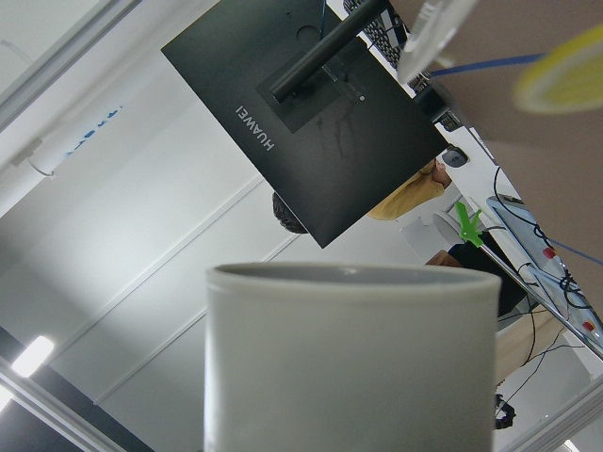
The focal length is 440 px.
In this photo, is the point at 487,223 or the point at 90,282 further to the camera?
the point at 90,282

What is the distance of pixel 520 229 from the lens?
46.52 inches

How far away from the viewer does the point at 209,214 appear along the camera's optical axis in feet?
8.871

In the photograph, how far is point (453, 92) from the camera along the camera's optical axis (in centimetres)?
73.2

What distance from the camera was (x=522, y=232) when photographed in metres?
1.193

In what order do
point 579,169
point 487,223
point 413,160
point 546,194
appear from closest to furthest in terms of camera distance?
point 579,169, point 546,194, point 413,160, point 487,223

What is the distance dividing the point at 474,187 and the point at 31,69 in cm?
120.4

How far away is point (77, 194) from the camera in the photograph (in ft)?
8.568

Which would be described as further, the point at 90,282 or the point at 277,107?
the point at 90,282

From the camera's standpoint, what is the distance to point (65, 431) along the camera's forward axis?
0.994 metres

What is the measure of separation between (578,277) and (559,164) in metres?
0.360

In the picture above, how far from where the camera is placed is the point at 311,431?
119 mm

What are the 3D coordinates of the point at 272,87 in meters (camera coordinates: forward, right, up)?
(0.790, -0.054, 0.249)

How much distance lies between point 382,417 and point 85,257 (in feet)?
9.551

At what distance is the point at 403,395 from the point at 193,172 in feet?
8.675

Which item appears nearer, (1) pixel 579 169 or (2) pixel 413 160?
(1) pixel 579 169

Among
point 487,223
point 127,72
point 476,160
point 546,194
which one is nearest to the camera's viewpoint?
point 546,194

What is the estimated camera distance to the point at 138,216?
267.1 cm

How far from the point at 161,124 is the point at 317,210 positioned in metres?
2.022

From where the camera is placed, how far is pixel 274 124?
33.56 inches

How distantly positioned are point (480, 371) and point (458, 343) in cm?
2.2

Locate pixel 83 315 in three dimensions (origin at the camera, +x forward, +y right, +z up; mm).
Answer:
(2760, -1390, -580)

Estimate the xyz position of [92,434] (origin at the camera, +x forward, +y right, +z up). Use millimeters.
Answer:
(1013, -489, -490)
